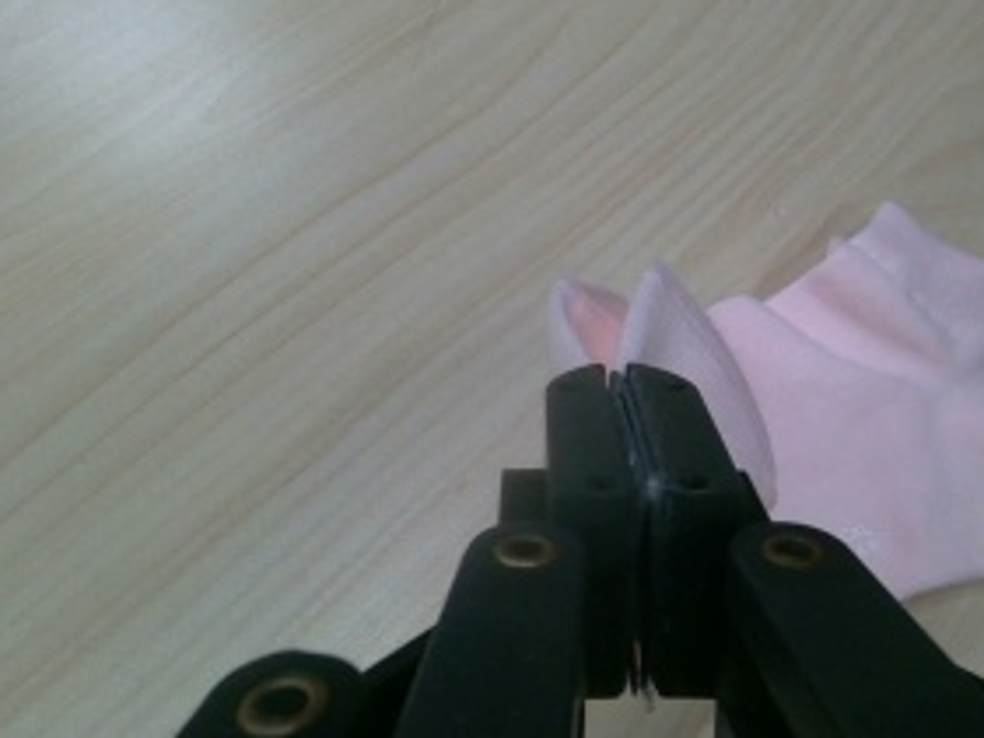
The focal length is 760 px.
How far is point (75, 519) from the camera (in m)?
0.17
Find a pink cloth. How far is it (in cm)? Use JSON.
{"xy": [873, 379], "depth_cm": 18.7}
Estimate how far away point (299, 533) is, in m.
0.17
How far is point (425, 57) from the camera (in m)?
0.23
